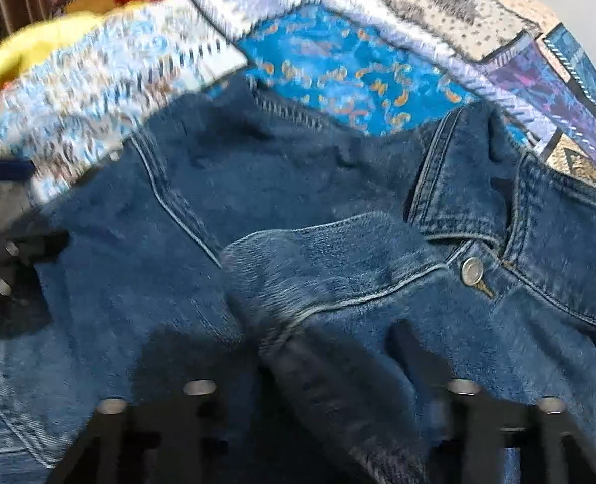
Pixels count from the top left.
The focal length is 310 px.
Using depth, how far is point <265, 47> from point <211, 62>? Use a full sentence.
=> The actual distance between point <265, 47> and point <211, 62> is close to 5.2cm.
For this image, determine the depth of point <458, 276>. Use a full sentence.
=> Point <458, 276> is at a depth of 15.4cm.
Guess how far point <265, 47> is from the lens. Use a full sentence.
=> Seen from the camera, point <265, 47> lies at a depth of 23.8cm.
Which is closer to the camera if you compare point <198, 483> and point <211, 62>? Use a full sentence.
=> From the camera's viewpoint, the closer of point <198, 483> and point <211, 62> is point <198, 483>.
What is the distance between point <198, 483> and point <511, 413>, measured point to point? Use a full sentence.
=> The direct distance between point <198, 483> and point <511, 413> works out to 7.7cm.
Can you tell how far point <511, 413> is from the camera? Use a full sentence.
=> The depth of point <511, 413> is 5.8cm.
